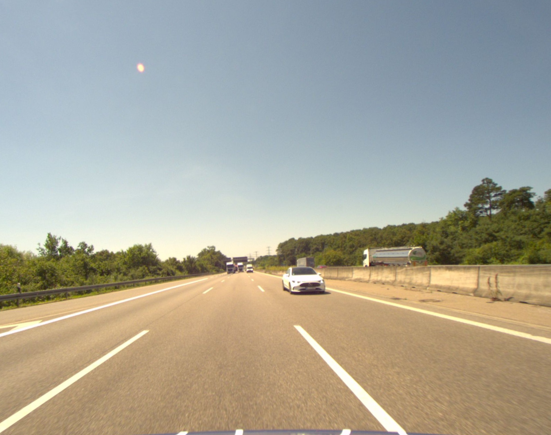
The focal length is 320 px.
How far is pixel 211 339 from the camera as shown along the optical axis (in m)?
6.88

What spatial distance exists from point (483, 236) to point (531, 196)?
21.5 metres

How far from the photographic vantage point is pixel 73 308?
1379 cm

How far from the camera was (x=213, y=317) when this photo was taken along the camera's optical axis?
9816 millimetres

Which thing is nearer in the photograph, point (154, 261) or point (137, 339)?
point (137, 339)

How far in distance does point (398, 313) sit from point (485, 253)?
41272mm

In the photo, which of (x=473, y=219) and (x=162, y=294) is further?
(x=473, y=219)

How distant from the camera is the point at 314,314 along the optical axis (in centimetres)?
1032

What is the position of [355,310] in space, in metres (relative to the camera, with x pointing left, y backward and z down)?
(-2.71, -11.03, 3.28)

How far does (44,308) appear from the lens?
49.0 feet

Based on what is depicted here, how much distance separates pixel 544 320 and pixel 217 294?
1509 cm

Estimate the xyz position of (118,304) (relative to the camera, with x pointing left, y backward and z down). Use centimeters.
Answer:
(812, -1490, 443)

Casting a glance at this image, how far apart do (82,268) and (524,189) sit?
76126 millimetres

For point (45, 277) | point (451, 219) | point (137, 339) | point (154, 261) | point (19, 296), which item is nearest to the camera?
point (137, 339)

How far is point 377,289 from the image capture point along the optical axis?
1923 cm

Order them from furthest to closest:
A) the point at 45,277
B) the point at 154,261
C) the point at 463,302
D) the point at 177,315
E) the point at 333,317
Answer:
the point at 154,261
the point at 45,277
the point at 463,302
the point at 177,315
the point at 333,317

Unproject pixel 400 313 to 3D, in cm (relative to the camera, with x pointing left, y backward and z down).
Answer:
(-399, -1042, 316)

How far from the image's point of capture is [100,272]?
35292mm

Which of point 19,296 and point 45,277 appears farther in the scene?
point 45,277

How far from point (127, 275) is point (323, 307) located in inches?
1281

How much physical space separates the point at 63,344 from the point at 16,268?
757 inches

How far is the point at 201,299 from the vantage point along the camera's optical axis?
15990 mm

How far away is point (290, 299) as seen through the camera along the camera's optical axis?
50.3 feet
